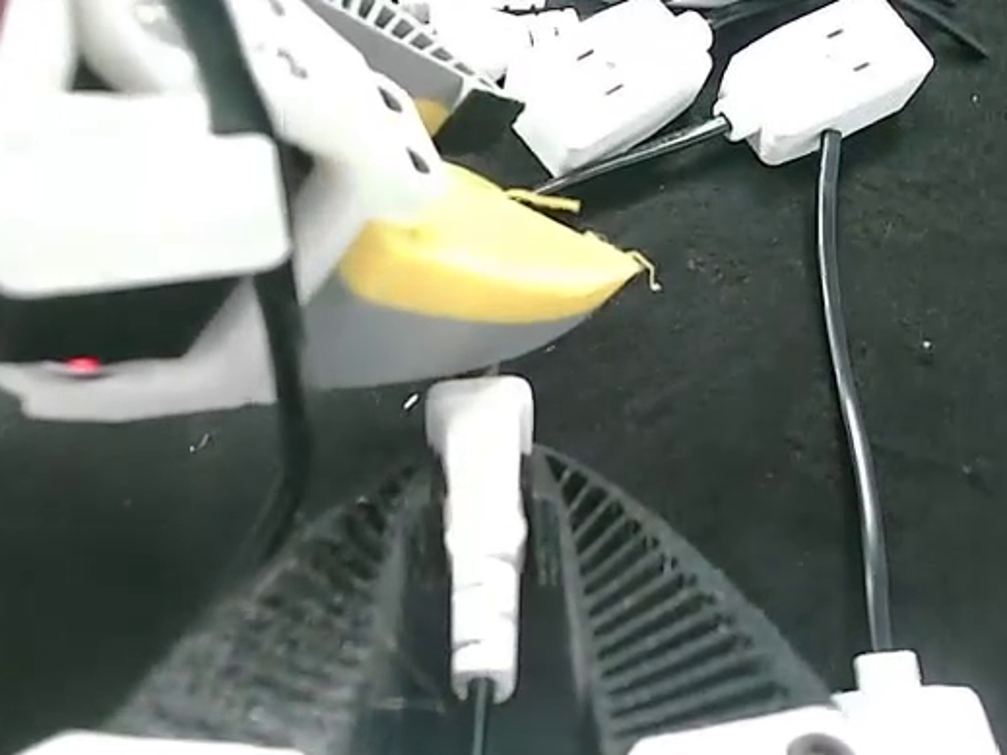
Which side of the image would the white plug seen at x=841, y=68 move toward on its way to the corded connector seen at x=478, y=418, the left or the right?
Answer:
Left
With an aperture of 5 centimetres, is the gripper too narrow for the white plug? Return a boolean.
Answer:
False
camera-relative depth of the white plug versus the corded connector: farther or closer?
Answer:
Farther
With respect to the image's vertical axis, is the corded connector displaced down or up from the white plug?
Answer:
Down
